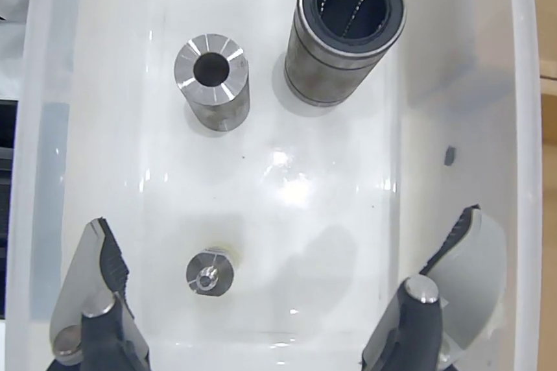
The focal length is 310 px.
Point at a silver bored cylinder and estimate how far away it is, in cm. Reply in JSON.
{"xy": [211, 65], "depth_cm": 16.1}
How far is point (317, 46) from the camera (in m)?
0.140
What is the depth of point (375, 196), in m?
0.210
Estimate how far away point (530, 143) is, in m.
0.113
